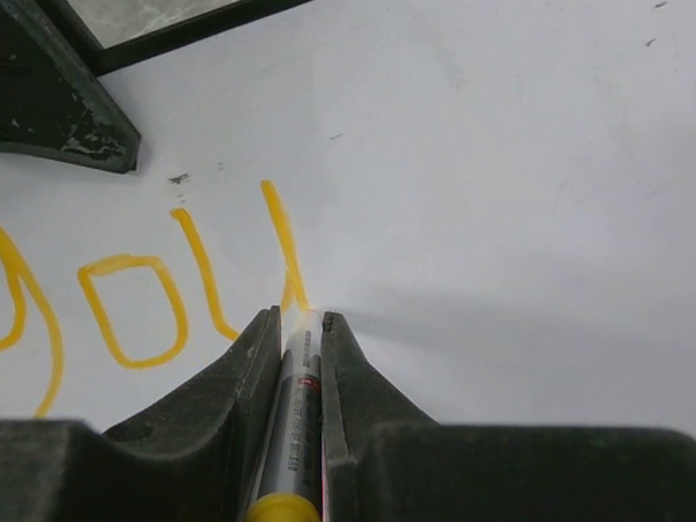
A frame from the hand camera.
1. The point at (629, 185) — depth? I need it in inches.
approximately 8 inches
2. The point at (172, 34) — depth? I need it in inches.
approximately 6 inches
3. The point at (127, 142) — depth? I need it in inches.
approximately 6 inches
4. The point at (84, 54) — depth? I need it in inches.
approximately 6 inches
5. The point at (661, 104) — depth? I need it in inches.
approximately 8 inches
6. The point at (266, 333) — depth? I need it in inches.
approximately 5 inches
